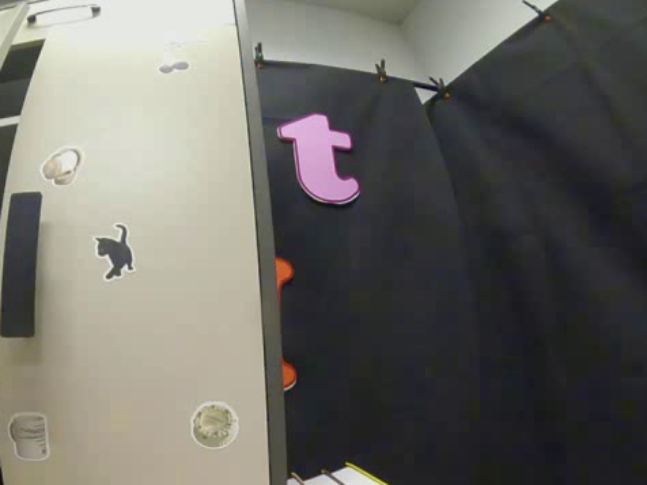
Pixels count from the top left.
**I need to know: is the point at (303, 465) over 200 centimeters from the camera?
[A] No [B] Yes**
[A] No

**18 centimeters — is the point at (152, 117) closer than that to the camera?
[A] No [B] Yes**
[A] No

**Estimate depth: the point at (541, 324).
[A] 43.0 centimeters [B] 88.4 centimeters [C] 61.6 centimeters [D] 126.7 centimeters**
[B] 88.4 centimeters

